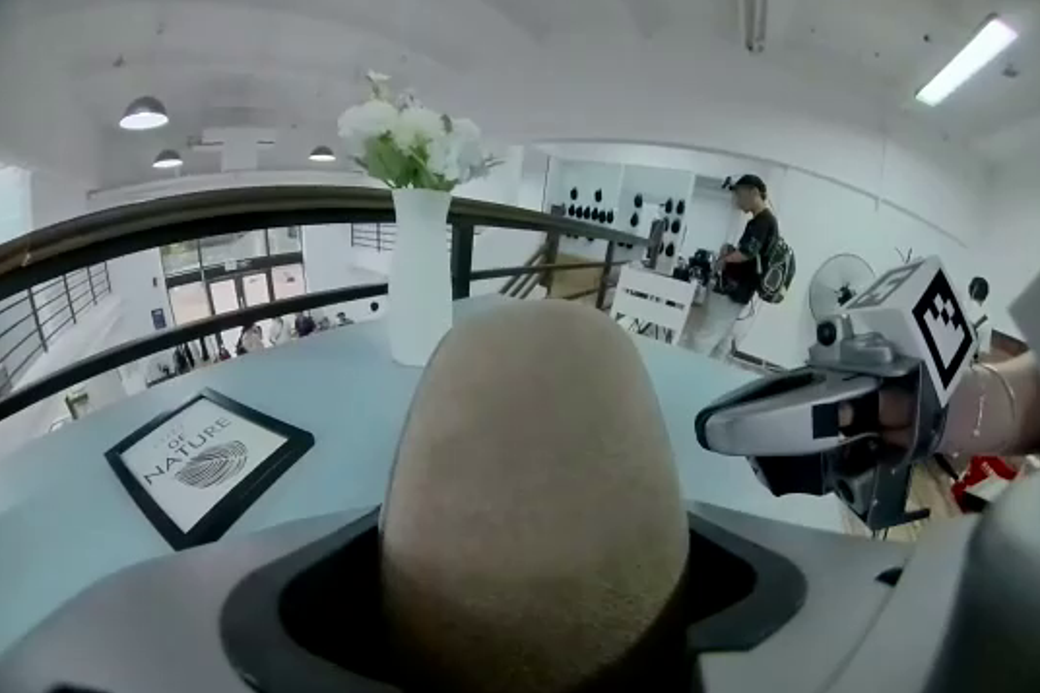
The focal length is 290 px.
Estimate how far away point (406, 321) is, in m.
0.383
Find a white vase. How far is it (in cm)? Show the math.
Pixel: (418, 319)
Edge pixels: (390, 277), (449, 277)
Size in pixels = 449 - 390 = 59 px
Physical size ≈ 7.8 cm
Depth = focal length * physical size / size in pixels = 290 * 7.8 / 59 = 38.3 cm
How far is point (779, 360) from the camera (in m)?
2.745
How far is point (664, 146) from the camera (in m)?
2.725
